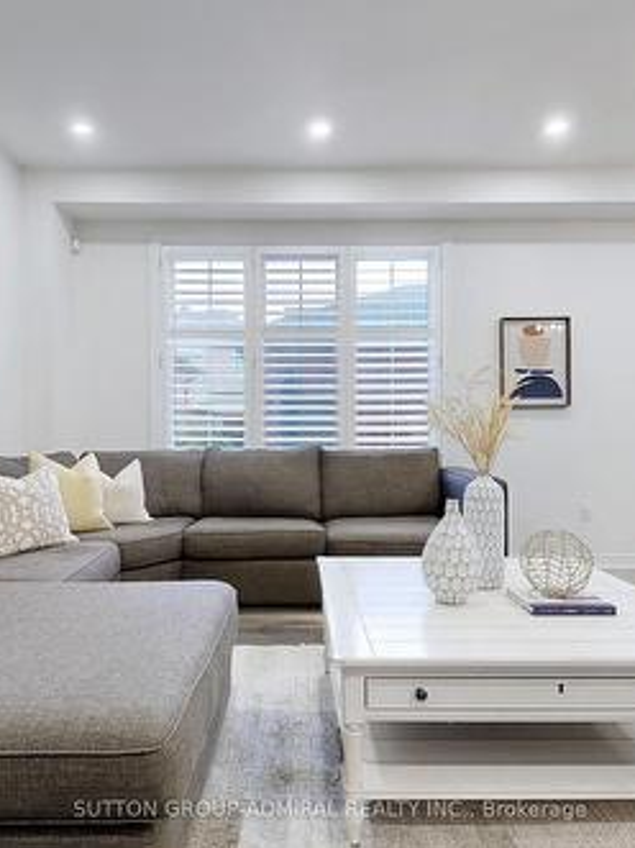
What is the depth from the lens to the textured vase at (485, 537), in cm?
229.9
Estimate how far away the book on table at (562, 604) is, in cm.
194.3
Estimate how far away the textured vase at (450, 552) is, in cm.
203.1
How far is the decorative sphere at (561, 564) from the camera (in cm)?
206.8
